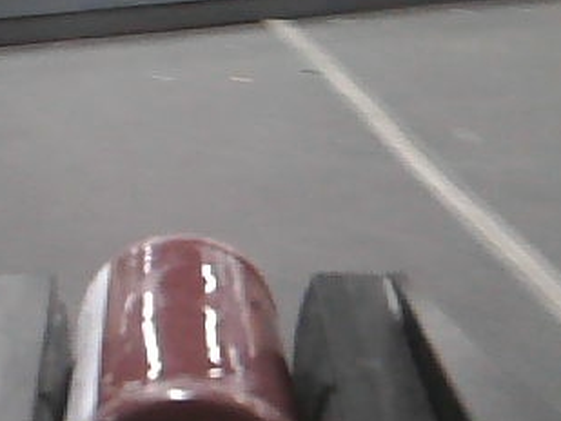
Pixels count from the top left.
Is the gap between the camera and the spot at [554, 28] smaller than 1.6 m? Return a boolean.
True
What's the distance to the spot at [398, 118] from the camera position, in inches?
36.6 in
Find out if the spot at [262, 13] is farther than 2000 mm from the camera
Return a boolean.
False
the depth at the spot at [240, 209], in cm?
78.4 cm
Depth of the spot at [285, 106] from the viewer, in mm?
960 mm
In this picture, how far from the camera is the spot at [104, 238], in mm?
739 mm
